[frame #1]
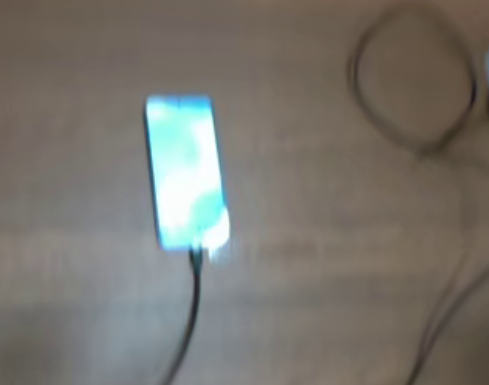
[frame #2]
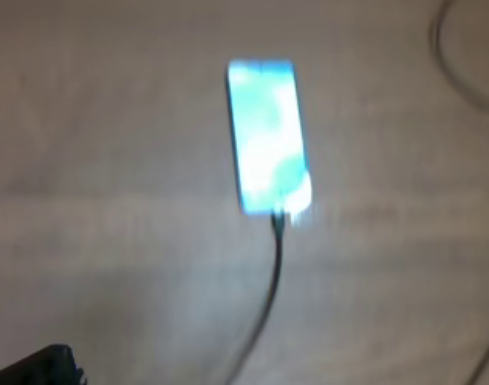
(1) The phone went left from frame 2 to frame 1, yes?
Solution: yes
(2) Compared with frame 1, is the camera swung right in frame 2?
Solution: no
